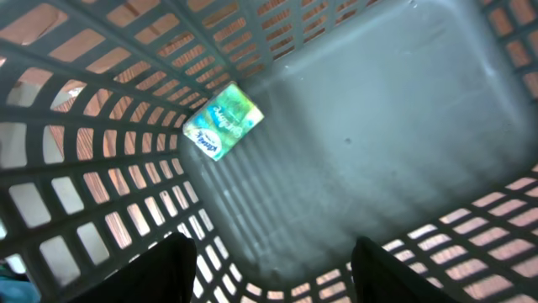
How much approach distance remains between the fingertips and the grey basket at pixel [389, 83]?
The axial distance from the jaws to the grey basket at pixel [389, 83] is 23 centimetres.
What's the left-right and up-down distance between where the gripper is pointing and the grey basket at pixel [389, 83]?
For the TCP to aim directly at the grey basket at pixel [389, 83], the required in-plane correction is 13 centimetres to the right and 1 centimetre up.
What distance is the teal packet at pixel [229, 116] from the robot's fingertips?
The gap between the jaw tips and the teal packet at pixel [229, 116] is about 21 centimetres.
